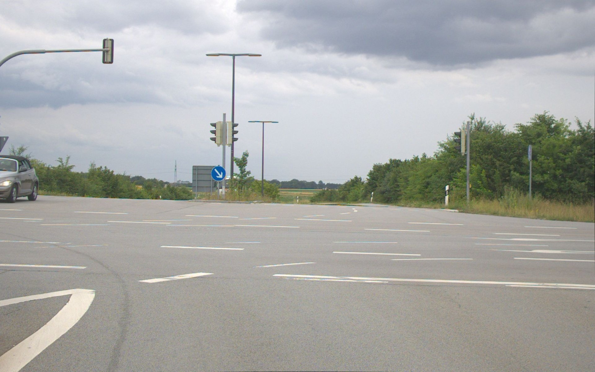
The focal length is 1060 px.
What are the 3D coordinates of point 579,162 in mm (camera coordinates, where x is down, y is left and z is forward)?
(-853, -12534, 46779)

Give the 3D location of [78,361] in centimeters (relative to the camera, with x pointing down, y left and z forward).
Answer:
(136, 166, 810)

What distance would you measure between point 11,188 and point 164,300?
2340 cm

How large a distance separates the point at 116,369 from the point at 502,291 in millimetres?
6682

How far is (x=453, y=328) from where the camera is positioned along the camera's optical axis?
10.3 metres

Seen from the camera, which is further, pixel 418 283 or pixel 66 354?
pixel 418 283

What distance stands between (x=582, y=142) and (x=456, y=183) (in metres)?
7.83

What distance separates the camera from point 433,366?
8.20 meters

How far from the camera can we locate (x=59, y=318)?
33.1 feet

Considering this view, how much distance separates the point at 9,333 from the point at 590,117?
4261 cm

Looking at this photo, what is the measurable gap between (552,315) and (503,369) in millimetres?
3091

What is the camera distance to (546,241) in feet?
72.5

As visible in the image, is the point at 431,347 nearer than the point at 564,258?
Yes

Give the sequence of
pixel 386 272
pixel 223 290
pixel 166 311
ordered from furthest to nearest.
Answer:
1. pixel 386 272
2. pixel 223 290
3. pixel 166 311

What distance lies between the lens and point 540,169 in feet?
156

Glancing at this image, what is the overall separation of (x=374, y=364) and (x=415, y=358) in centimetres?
54

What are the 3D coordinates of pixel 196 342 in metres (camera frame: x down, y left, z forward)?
(1.36, 0.84, 9.06)

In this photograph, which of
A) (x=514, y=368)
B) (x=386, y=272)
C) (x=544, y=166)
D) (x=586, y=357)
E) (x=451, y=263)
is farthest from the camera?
(x=544, y=166)

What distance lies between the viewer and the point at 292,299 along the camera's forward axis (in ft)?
39.1

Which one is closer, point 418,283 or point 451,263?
point 418,283

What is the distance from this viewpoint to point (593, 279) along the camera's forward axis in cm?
1488

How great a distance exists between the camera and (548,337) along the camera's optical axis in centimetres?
982

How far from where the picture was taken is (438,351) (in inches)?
354
